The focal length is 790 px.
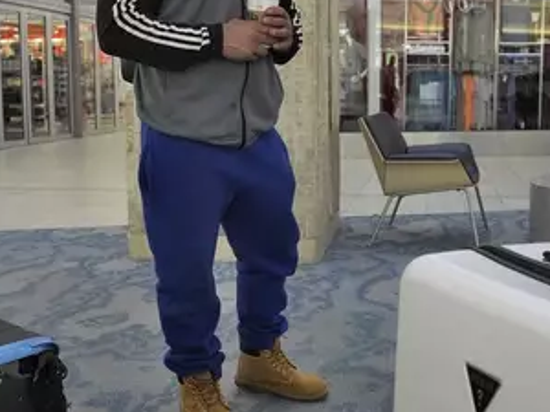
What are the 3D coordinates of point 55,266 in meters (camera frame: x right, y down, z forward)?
(-1.11, 0.30, 4.12)

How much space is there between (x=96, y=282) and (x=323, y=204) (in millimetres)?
1240

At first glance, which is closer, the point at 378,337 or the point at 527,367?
the point at 527,367

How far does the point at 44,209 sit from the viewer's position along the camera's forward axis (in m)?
5.94

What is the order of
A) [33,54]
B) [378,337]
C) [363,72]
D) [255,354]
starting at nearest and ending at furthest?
[255,354]
[378,337]
[363,72]
[33,54]

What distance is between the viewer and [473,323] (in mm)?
1218

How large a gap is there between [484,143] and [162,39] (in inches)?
332

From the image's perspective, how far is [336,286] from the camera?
366 centimetres

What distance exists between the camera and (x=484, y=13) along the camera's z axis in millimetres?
9935

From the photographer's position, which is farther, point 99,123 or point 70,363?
point 99,123

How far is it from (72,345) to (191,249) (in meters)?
1.13

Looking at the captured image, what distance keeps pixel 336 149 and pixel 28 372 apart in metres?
3.21

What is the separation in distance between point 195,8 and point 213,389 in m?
0.99

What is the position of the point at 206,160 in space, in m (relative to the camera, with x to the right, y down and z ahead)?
(-0.17, -0.11, 1.96)

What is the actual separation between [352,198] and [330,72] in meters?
1.99

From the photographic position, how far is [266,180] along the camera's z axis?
2062 millimetres

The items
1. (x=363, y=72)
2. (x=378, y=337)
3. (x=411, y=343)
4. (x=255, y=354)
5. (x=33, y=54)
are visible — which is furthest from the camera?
(x=33, y=54)

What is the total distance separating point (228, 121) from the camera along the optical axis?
6.41 ft

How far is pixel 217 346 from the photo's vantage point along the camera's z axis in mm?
2180

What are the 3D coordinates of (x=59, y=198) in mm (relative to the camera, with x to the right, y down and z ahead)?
(-1737, -65, 6498)

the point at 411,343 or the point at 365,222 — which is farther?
the point at 365,222

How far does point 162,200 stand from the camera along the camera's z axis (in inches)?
78.3

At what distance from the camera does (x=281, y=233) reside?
7.10 ft
